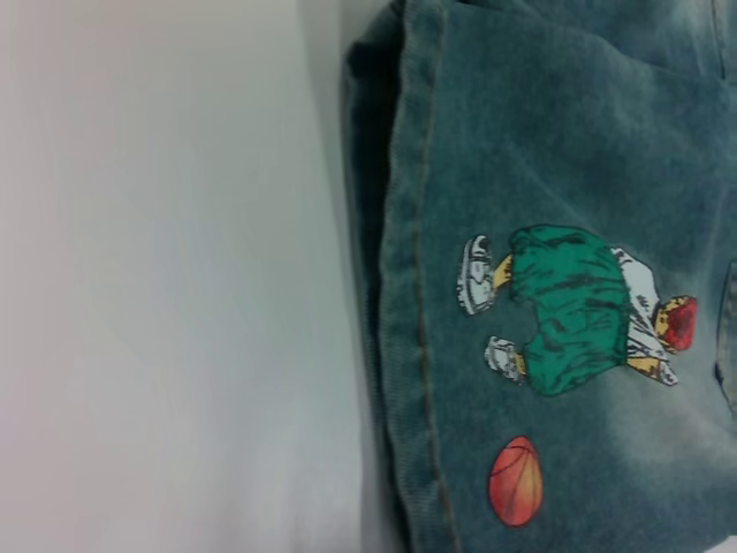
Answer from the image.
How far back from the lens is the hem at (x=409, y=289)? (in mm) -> 192 millimeters
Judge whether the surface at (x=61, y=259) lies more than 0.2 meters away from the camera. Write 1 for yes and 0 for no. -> 0
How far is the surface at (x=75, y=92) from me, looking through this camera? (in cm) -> 13.6 centimeters
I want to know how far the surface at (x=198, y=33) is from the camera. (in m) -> 0.157 meters
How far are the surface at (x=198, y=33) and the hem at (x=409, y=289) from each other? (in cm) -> 8.3 centimeters
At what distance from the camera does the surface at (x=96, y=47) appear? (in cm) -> 14.0 centimeters
